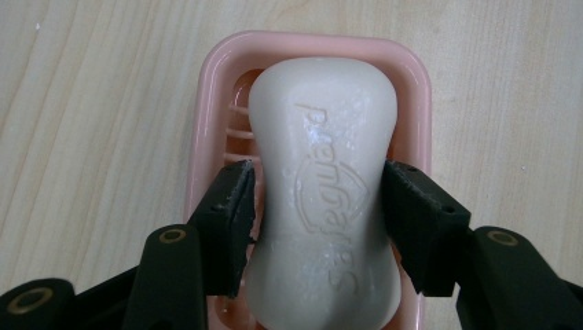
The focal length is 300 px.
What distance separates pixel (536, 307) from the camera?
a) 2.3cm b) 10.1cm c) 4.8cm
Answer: c)
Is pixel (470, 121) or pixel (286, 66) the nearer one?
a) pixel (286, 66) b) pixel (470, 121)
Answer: a)
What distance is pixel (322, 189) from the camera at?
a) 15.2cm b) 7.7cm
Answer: b)
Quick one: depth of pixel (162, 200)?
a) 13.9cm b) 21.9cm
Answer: a)
